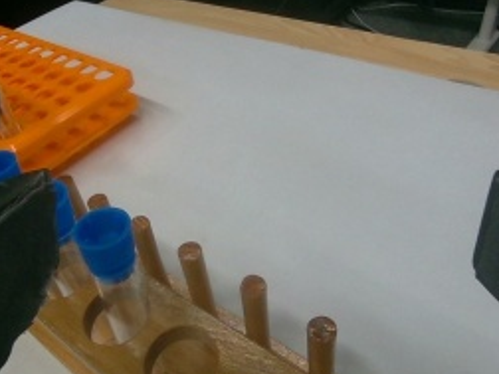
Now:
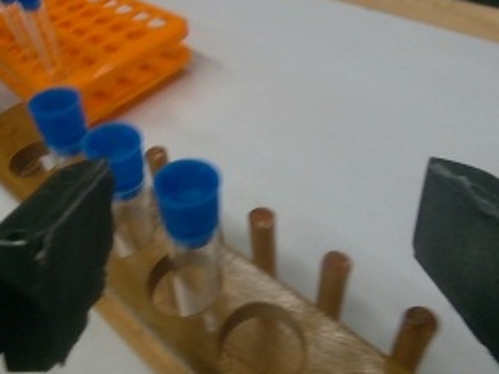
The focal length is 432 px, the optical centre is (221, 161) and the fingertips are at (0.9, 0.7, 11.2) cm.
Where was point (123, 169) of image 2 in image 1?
[58, 216]
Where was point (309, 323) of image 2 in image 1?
[224, 339]
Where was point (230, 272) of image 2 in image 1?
[156, 302]
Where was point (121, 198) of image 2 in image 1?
[56, 245]
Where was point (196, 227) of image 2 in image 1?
[114, 265]
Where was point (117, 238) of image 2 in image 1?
[57, 281]
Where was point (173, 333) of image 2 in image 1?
[104, 361]
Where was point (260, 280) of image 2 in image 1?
[183, 306]
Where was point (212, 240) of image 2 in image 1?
[134, 275]
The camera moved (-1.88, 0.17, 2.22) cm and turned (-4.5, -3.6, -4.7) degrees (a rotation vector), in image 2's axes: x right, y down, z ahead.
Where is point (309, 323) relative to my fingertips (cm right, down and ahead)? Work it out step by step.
Match in image 1: (224, 339)
Lens distortion: small
Without the rotation = (224, 339) rotated by (4.5, 3.6, 4.7) degrees = (238, 301)
Parallax in x = 238 − 309 = -71 px
Pixels from centre = 238 − 221 = 17 px
Depth = (focal length × move right − pixels from centre × move ahead) ÷ parallax = (432 × (-1.88) − 17 × 2.22) ÷ (-71) = (-812.16 − 37.74) ÷ (-71) = -849.9 ÷ (-71) = 12.0 cm
Right of the camera = (x − centre x) × depth ÷ focal length = (309 − 221) × 12.0 ÷ 432 = 2.4 cm
Down from the camera = (y − centre y) × depth ÷ focal length = (323 − 161) × 12.0 ÷ 432 = 4.5 cm
From the fingertips = (right, down, depth) − fingertips = (2.4, 4.5, 12.0) − (0.9, 0.7, 11.2) = (1.5, 3.8, 0.8) cm
Between the fingers? no
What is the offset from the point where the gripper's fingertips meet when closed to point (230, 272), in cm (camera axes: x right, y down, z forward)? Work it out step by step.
Match in image 1: (156, 302)
Lens distortion: small
Without the rotation = (156, 302) rotated by (4.5, 3.6, 4.7) degrees = (175, 260)
Parallax in x = 175 − 230 = -55 px
Pixels from centre = 175 − 221 = -46 px
Depth = (focal length × move right − pixels from centre × move ahead) ÷ parallax = (432 × (-1.88) − (-46) × 2.22) ÷ (-55) = (-812.16 − (-102.12)) ÷ (-55) = -710.04 ÷ (-55) = 12.9 cm
Right of the camera = (x − centre x) × depth ÷ focal length = (230 − 221) × 12.9 ÷ 432 = 0.3 cm
Down from the camera = (y − centre y) × depth ÷ focal length = (272 − 161) × 12.9 ÷ 432 = 3.3 cm
From the fingertips = (right, down, depth) − fingertips = (0.3, 3.3, 12.9) − (0.9, 0.7, 11.2) = (-0.6, 2.6, 1.7) cm
Between the fingers? no
